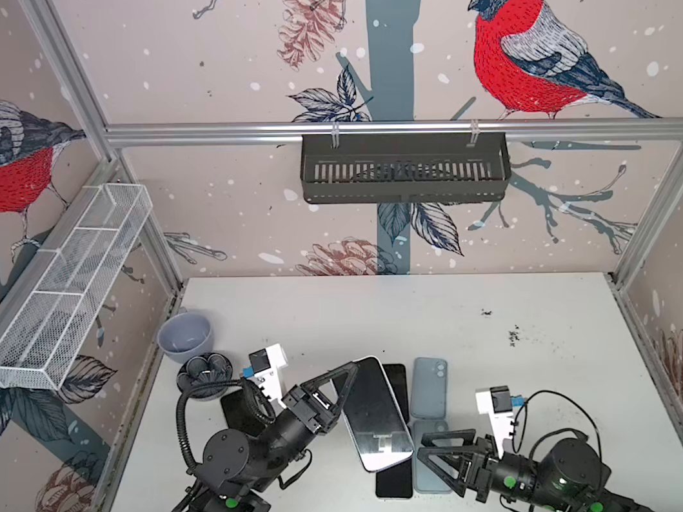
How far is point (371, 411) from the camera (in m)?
0.638
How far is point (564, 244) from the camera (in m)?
1.228
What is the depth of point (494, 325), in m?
1.155
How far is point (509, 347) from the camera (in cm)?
111.1
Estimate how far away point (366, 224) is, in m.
1.173
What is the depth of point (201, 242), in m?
1.214
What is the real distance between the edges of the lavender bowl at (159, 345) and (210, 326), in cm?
11.8
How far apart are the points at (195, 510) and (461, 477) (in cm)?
33.7
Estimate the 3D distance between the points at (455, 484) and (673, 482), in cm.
55.7
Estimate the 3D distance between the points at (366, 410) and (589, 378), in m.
0.643
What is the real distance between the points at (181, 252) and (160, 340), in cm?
29.5
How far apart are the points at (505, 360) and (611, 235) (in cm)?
45.2
